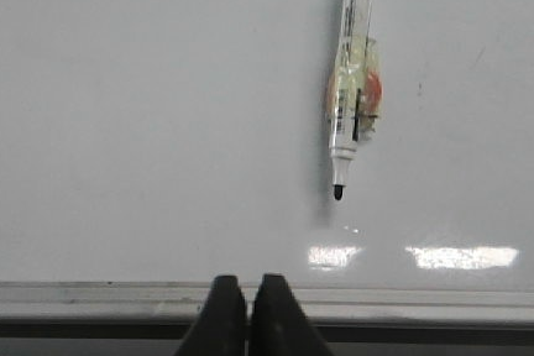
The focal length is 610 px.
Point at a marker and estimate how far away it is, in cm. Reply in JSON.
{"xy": [349, 78], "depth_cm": 32.3}
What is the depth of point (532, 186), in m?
0.330
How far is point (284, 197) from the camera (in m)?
0.331
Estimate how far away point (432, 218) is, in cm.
32.7
